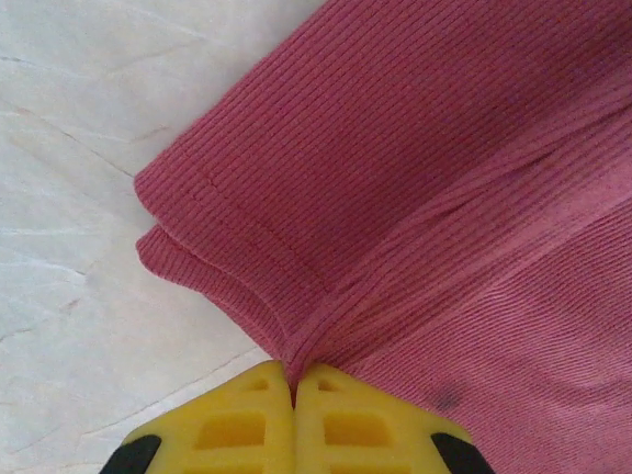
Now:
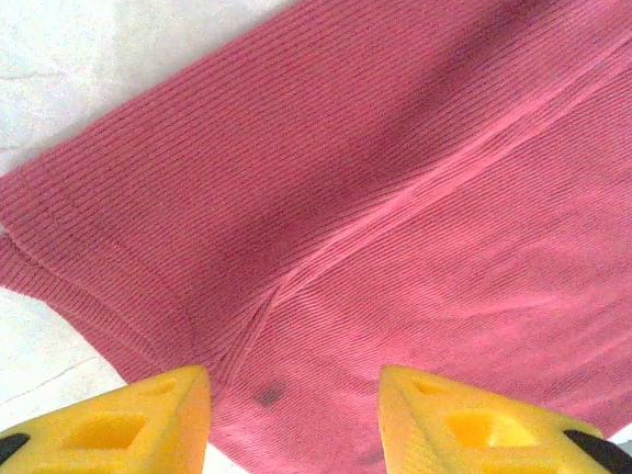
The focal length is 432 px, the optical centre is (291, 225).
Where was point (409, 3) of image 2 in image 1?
out of view
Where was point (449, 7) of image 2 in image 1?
out of view
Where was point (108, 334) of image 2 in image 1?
[268, 320]
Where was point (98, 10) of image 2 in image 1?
out of view
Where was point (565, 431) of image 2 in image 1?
on the gripper
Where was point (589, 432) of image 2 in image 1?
on the gripper
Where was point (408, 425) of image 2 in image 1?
on the gripper
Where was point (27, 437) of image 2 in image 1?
on the gripper
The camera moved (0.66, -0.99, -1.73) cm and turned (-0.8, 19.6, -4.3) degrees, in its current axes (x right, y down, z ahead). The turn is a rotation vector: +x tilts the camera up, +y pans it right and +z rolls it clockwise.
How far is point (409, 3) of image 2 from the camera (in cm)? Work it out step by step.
Same point in image 1: out of view, so can't triangulate
Estimated depth ≈ 11.1 cm
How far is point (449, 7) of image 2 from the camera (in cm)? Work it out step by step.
Same point in image 1: out of view, so can't triangulate
Estimated depth ≈ 11.3 cm
